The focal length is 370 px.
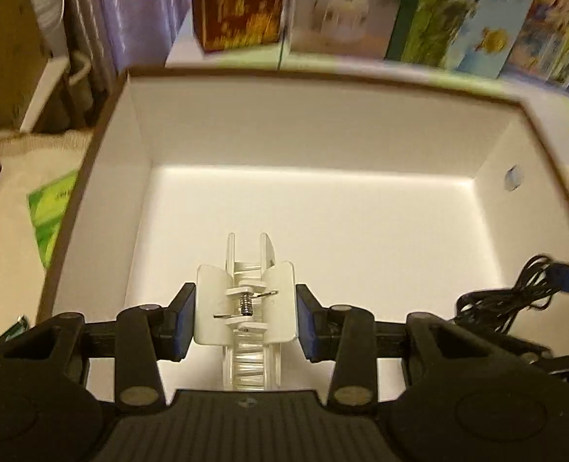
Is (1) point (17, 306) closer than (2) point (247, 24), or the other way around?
(2) point (247, 24)

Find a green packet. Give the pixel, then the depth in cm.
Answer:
(51, 211), 48.9 cm

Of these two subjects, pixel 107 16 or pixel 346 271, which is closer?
pixel 346 271

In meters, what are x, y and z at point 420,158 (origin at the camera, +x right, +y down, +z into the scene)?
(0.132, -0.067, 0.327)

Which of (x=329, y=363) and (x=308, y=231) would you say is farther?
(x=308, y=231)

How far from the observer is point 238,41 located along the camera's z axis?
42.0cm

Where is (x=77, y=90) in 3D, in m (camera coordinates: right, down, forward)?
(-0.789, -0.534, 1.156)

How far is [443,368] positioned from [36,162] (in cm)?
82.4

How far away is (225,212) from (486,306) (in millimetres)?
222

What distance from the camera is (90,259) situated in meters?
0.194

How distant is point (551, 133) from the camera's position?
432mm

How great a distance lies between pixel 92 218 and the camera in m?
0.197

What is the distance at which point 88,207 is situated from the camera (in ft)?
0.626

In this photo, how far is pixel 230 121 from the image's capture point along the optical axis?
281 millimetres

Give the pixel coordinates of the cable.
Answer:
[501,304]

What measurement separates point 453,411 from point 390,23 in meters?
0.467

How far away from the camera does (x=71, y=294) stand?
0.167 meters

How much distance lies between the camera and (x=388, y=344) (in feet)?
0.314

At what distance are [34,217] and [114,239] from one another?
14.70 inches
